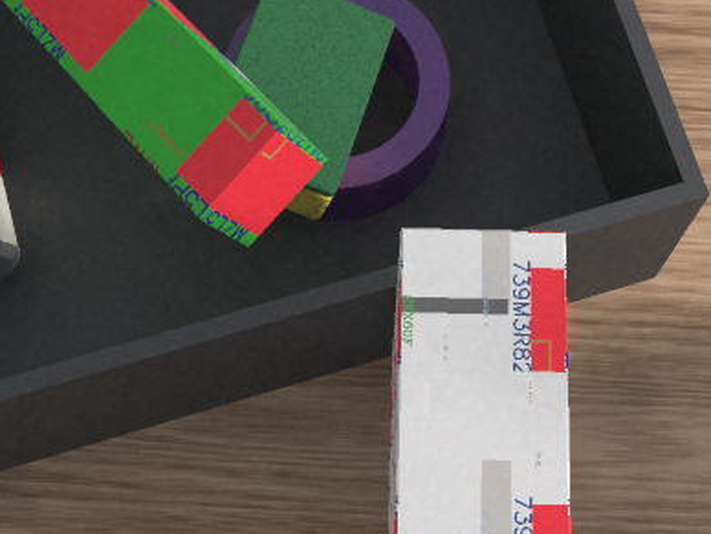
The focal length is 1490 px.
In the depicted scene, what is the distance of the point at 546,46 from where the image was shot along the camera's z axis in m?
0.73

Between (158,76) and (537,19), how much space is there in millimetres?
230

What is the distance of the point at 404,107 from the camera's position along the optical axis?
725 millimetres

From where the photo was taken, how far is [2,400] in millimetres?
568

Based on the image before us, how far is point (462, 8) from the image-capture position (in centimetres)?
73.9

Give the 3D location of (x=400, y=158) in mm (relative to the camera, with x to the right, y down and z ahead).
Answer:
(20, -48, 666)

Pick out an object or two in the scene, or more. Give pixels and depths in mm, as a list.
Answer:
- box (142, 61): 594 mm
- sponge (316, 72): 642 mm

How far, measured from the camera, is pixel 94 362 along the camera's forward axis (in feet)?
1.87

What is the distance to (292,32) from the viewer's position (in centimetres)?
64.6

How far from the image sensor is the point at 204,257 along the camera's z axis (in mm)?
704

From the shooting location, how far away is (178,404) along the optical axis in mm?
659

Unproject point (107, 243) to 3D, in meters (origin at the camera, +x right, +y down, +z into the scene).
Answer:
(-0.117, -0.011, 0.706)
